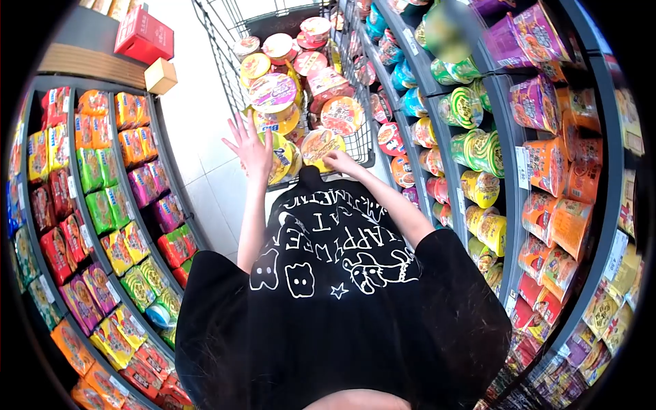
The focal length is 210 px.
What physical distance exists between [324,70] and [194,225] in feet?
4.31

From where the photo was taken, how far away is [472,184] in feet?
1.85

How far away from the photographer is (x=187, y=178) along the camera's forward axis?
1.25 m

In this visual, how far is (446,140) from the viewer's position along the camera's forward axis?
1.963 ft

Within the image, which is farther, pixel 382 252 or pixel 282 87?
pixel 282 87

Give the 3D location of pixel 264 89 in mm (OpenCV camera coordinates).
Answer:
(-179, -323, 497)

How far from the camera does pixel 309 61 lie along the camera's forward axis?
1.909ft

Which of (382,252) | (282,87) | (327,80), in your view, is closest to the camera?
(382,252)

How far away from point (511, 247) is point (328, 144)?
0.62 meters

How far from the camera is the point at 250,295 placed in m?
0.20

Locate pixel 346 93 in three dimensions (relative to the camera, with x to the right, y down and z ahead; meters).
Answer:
(0.056, -0.363, 0.600)

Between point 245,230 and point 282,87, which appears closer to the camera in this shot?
point 245,230

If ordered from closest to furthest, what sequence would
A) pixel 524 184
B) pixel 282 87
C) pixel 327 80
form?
1. pixel 524 184
2. pixel 282 87
3. pixel 327 80

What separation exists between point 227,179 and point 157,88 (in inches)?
38.11

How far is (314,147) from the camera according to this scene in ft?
2.04

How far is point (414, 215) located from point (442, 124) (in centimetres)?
40.8

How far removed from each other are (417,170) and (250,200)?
31.05 inches

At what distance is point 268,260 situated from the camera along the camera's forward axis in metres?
0.23

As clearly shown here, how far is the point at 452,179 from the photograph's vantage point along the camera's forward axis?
64.2 centimetres

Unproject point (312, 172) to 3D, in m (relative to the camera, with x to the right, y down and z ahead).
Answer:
(-0.042, -0.084, 0.513)

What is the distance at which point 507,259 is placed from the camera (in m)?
0.42

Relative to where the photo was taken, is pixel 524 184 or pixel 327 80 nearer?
pixel 524 184

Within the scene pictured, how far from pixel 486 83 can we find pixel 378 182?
358 mm
